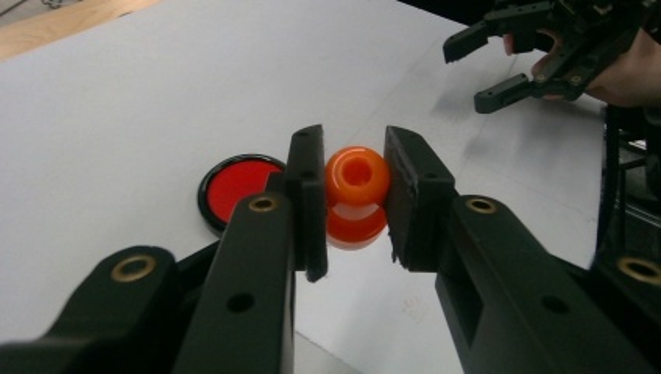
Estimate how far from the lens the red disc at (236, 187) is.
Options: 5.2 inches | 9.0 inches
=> 9.0 inches
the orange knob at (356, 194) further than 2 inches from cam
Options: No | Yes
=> Yes
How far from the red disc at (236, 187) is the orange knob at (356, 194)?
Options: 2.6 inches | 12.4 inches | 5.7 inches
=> 5.7 inches
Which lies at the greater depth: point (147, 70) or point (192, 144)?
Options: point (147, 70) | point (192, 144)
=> point (147, 70)
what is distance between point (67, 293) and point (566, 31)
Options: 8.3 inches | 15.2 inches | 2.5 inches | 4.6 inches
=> 15.2 inches
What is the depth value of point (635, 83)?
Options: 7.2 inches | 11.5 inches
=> 11.5 inches
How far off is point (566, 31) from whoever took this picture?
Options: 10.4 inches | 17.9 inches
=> 10.4 inches
